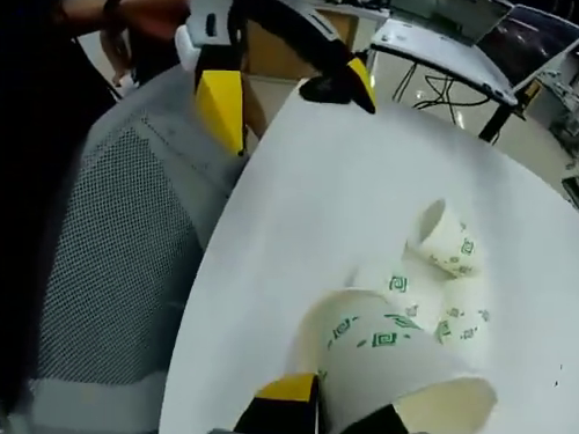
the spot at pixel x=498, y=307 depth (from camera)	0.226 m.
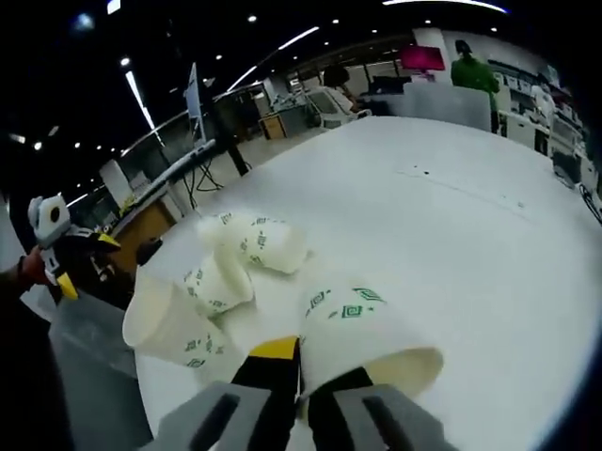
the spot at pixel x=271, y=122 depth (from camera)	4.074 m.
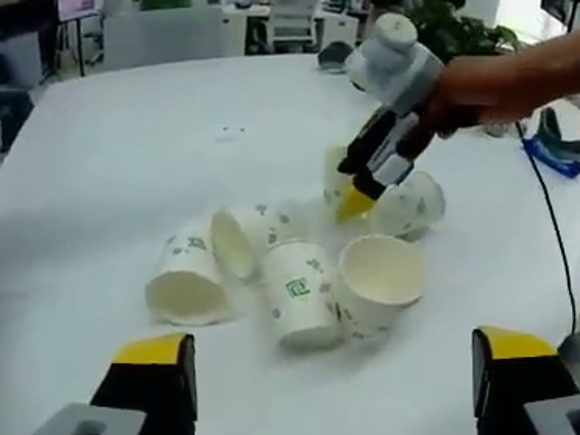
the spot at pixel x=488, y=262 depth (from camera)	0.376 m.
